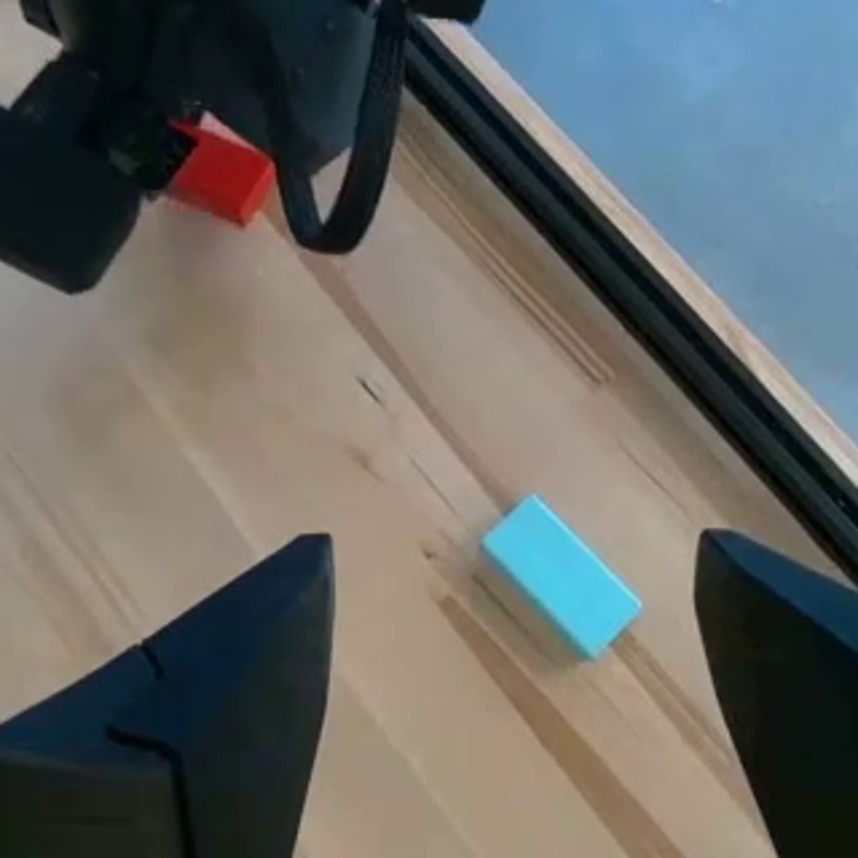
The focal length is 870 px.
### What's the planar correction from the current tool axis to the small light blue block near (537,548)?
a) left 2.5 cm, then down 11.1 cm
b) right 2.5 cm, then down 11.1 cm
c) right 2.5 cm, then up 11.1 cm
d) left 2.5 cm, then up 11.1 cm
b

